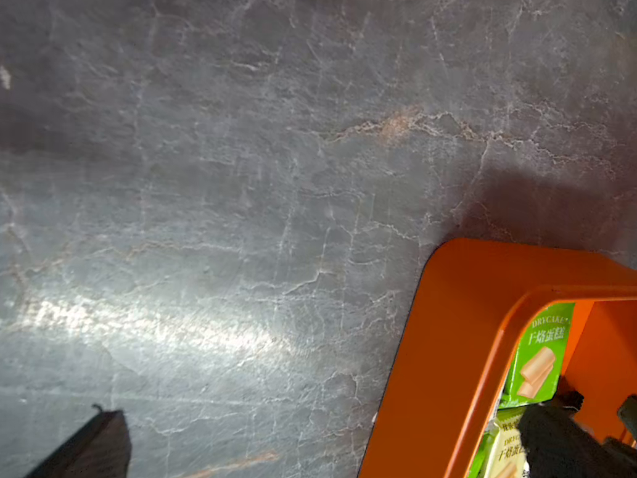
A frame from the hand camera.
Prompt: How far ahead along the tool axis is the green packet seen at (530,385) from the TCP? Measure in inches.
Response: 4.5

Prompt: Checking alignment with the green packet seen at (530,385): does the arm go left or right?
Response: right

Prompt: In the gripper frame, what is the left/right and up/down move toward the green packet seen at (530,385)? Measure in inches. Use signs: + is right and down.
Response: 4.9, 4.8

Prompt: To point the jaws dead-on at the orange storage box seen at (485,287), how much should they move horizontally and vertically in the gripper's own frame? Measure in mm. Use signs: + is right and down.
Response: 75, 37

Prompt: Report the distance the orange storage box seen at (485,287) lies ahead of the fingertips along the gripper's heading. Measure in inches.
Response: 3.7

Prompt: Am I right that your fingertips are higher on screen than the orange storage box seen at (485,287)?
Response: no

